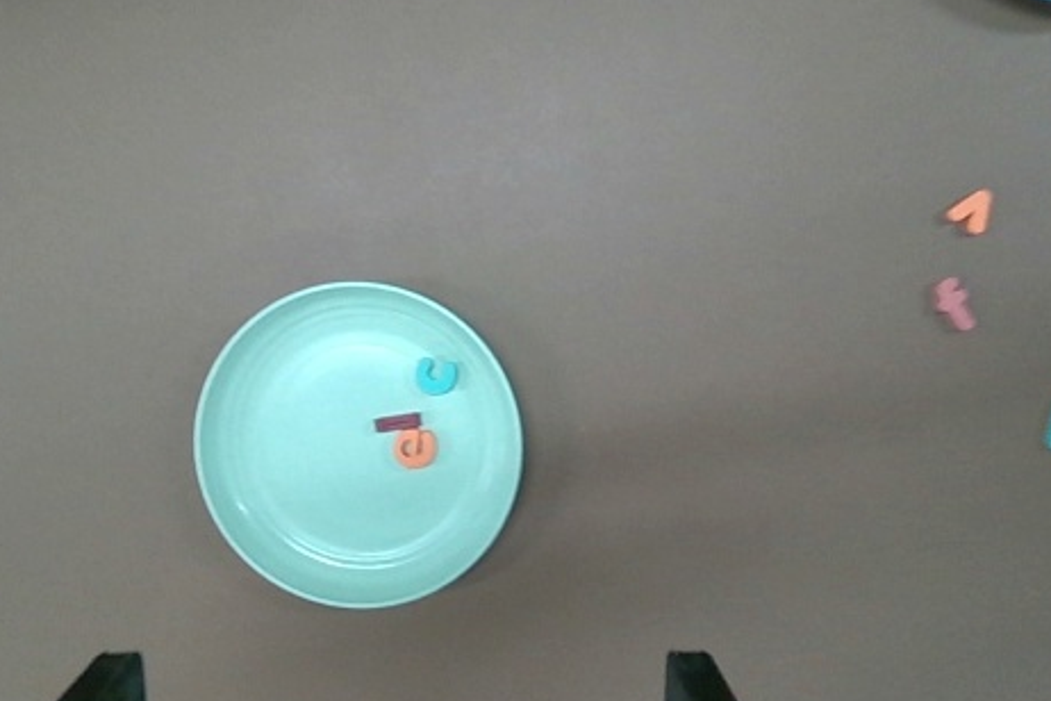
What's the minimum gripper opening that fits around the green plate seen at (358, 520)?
7.8 in
